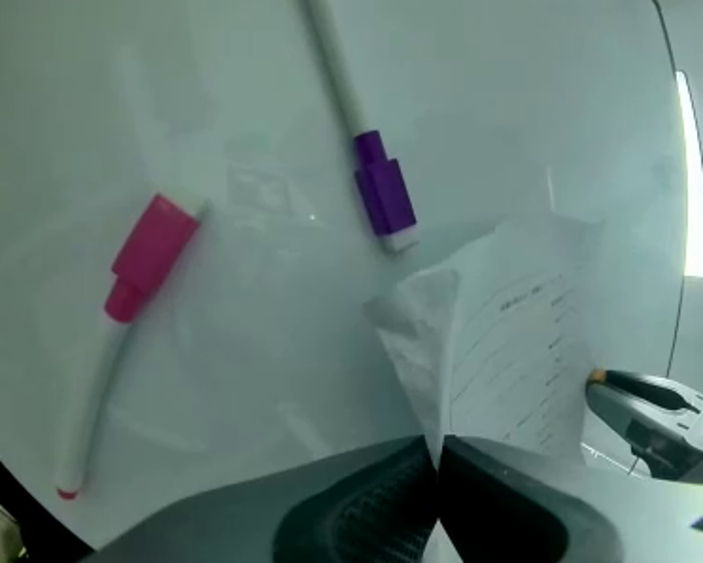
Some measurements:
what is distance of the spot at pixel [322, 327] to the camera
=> 4.1 in
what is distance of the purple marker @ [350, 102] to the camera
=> 3.6 in
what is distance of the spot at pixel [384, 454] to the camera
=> 3.4 in
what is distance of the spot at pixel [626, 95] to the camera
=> 6.7 in
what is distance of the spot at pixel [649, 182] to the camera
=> 8.3 in
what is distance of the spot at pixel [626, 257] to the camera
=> 7.9 in
